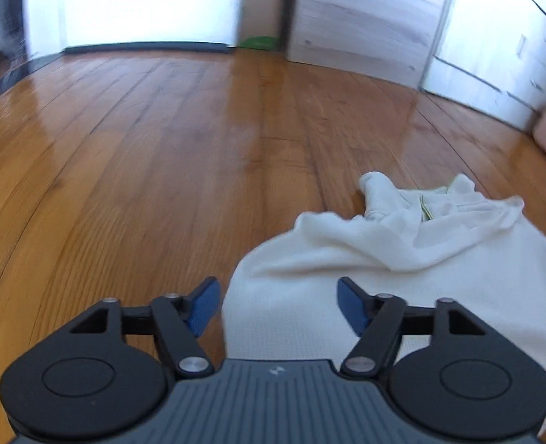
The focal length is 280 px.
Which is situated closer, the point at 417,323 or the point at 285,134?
the point at 417,323

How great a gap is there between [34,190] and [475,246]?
1.759 ft

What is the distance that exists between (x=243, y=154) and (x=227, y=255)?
158mm

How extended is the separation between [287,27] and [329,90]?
11.82 inches

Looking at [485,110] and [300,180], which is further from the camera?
[485,110]

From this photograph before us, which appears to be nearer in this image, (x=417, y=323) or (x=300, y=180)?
(x=417, y=323)

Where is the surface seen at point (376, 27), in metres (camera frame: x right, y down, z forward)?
(0.294, -0.555, 0.629)

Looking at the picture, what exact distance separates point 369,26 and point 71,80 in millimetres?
819

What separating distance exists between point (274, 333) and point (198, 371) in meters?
0.13

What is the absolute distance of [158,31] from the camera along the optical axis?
0.68 m

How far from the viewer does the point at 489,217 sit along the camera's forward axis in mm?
302

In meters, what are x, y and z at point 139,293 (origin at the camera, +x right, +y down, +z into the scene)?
(-0.105, 0.056, 0.200)

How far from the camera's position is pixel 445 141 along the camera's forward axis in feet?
1.63

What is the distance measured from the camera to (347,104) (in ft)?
1.73

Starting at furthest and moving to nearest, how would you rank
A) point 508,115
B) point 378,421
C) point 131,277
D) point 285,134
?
point 508,115 → point 285,134 → point 131,277 → point 378,421

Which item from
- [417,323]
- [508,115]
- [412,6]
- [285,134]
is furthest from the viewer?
[508,115]

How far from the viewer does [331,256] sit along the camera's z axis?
0.730ft

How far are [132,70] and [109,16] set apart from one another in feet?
1.21

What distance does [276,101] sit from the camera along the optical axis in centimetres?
48.5

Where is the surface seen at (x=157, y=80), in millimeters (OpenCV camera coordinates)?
(-248, -303, 516)

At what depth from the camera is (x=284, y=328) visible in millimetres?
184

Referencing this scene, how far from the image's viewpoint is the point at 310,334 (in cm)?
18.2

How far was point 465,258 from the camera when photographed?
25.1 cm
